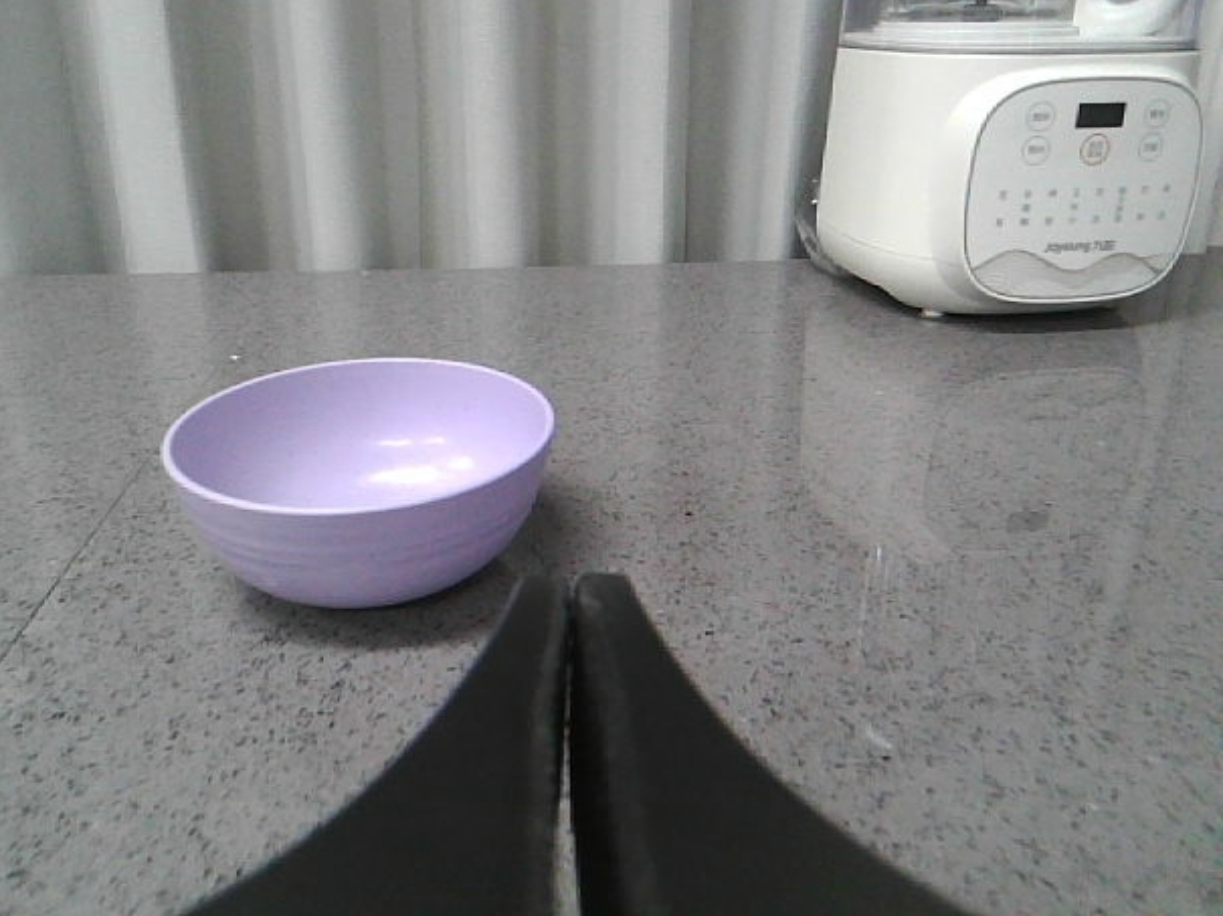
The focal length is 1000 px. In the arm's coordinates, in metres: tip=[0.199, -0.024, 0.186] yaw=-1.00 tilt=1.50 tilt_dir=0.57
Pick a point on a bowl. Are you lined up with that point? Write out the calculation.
Bowl: pixel (348, 482)
Spot straight below the gripper: below the image
Gap right in the image ~ -0.087 m
Gap up in the image ~ 0.252 m
Image right, in the arm's axes = (cos(yaw), sin(yaw)) = (cos(-1.00), sin(-1.00)) = (0.540, -0.841)
Image up, in the arm's axes = (-sin(yaw), cos(yaw)) = (0.841, 0.540)
Move = gap right * image right + gap up * image up = -0.087 * (0.540, -0.841) + 0.252 * (0.841, 0.540) = (0.165, 0.209) m
New position = tip + move = (0.199, -0.024) + (0.165, 0.209) = (0.364, 0.185) m
Length of the move = sqrt(0.165**2 + 0.209**2) = 0.266 m
Lined up (within 0.02 m)? 0.266 >= 0.02, so no
